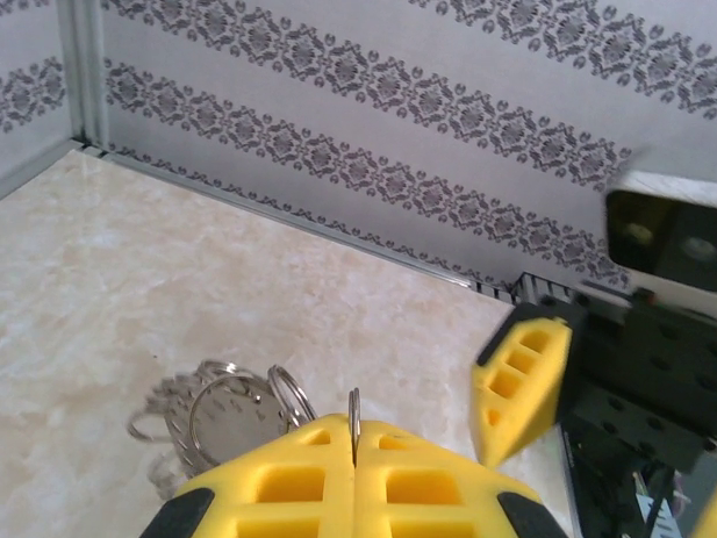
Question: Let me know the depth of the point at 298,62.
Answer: 0.611 m.

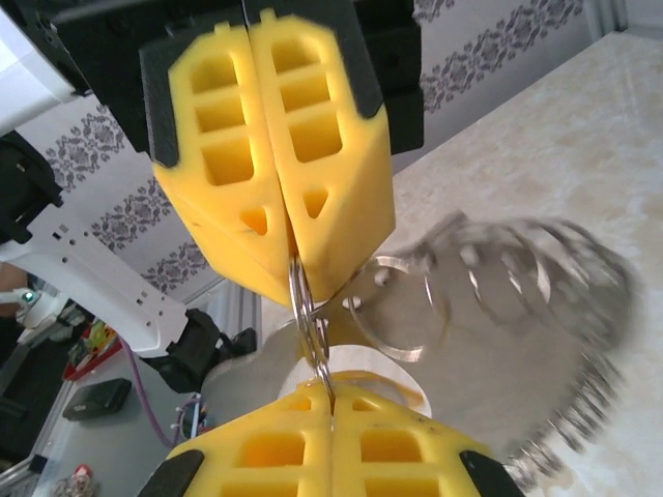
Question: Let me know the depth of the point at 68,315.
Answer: 1.241 m.

